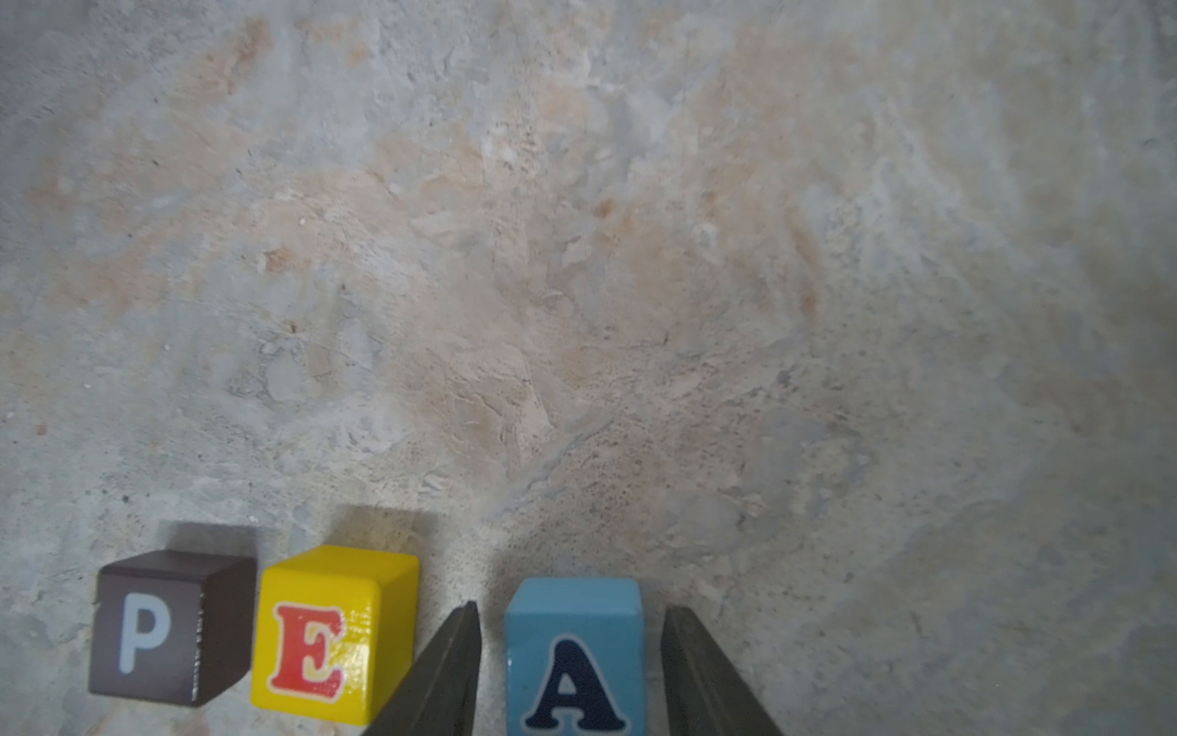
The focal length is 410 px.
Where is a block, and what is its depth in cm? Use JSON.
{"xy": [574, 619], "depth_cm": 8.6}
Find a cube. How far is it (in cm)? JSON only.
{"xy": [173, 617], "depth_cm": 10.1}
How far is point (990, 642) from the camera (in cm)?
9.3
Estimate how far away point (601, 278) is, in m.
0.109
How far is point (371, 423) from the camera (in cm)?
11.4
